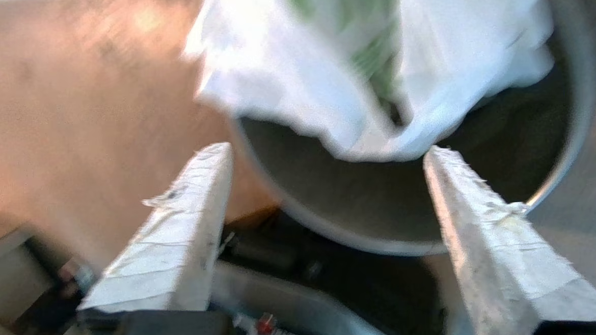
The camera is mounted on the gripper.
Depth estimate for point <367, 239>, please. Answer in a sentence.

I'd say 0.253 m.

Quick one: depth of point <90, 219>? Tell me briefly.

1.091 m or so.

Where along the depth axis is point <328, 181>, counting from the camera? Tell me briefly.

Roughly 0.290 m.

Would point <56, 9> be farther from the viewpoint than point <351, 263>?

yes

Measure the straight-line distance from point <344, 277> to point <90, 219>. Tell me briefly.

0.989 m or so.

